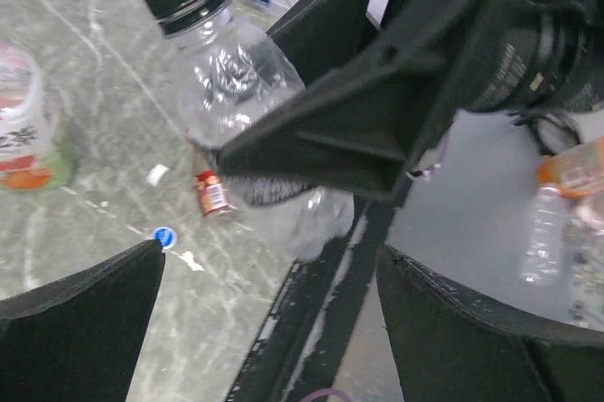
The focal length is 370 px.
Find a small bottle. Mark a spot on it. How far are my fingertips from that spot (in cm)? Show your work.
Where the fingertips would meet: at (267, 251), depth ≈ 14.9 cm
Small bottle: at (592, 167), depth ≈ 66.3 cm
Ahead = object depth - fingertip depth = 66.3 - 14.9 = 51.4 cm
Right of the fingertips ≈ 56.8 cm
Down from the fingertips ≈ -9.1 cm
Distance = √(ahead² + right² + down²) = √(51.4² + 56.8² + (-9.1)²) = 77.1 cm
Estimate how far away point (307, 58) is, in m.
0.18
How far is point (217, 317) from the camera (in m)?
0.47
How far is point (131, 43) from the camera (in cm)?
56.0
